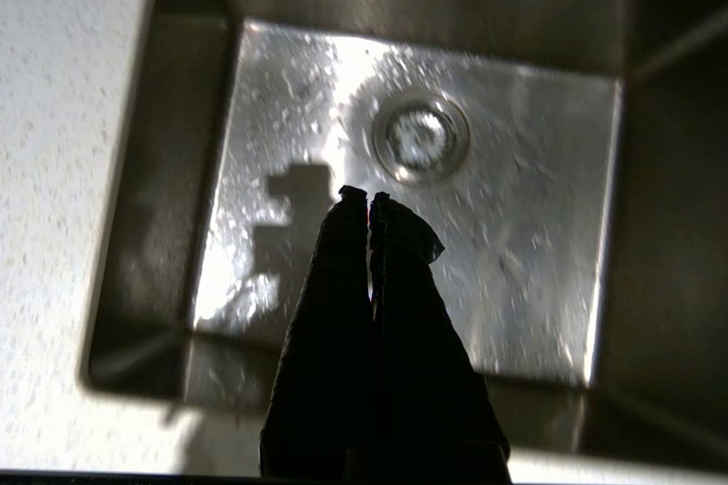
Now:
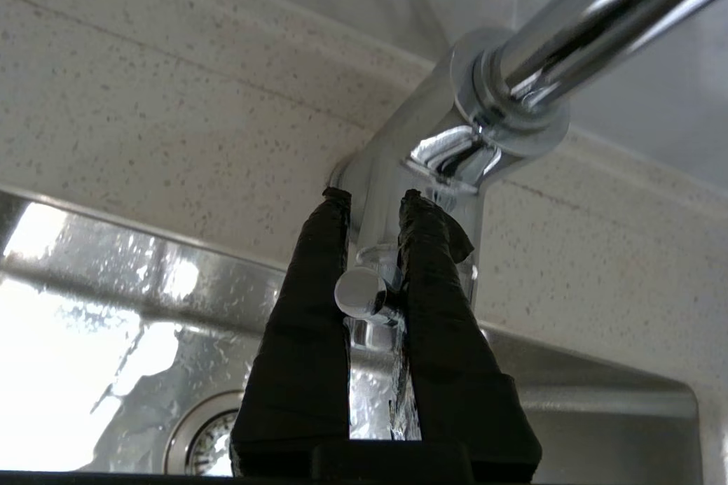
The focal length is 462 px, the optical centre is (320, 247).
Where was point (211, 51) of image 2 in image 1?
out of view
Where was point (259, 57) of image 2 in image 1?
out of view
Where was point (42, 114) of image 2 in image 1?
out of view
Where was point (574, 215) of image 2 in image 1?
out of view
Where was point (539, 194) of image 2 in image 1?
out of view
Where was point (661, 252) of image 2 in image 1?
out of view
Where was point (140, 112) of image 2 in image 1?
out of view
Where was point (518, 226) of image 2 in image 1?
out of view
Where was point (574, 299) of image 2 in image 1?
out of view
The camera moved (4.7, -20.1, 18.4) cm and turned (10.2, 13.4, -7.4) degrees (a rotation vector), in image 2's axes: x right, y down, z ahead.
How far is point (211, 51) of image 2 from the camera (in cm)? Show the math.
In image 1: out of view, so can't triangulate
Depth by eye ≈ 21.1 cm
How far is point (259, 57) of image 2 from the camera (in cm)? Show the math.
In image 1: out of view, so can't triangulate
Depth by eye ≈ 21.4 cm
